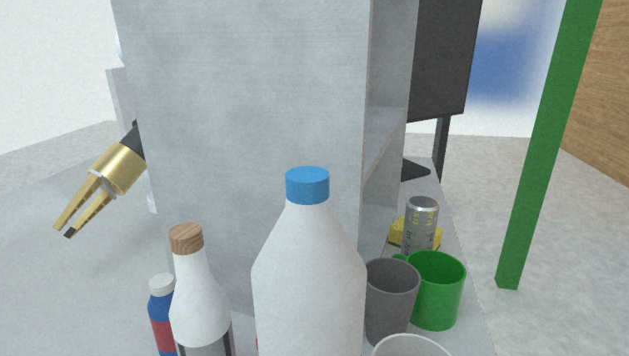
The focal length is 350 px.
point (371, 176) depth estimate (inches) ... 31.8
the mug at pixel (436, 298) range from camera (inches) ... 18.7
camera range gap the can at pixel (419, 224) over the cup at pixel (386, 305) (inches) ... 5.7
